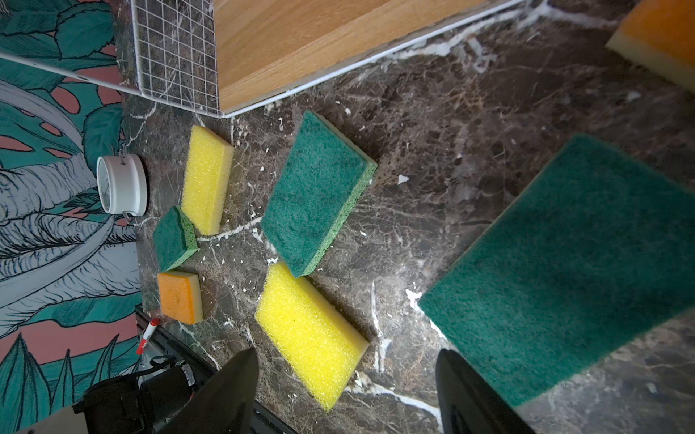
What lateral offset separates the dark green sponge from the gripper's fingertips (cm)?

10.4 centimetres right

Quick one: in the hand's frame, is the dark green sponge up or down from the tool line, and how far (cm)?

1.9 centimetres up

Can you tell how far the dark green sponge is from the camera (cm)?

About 11.3 centimetres

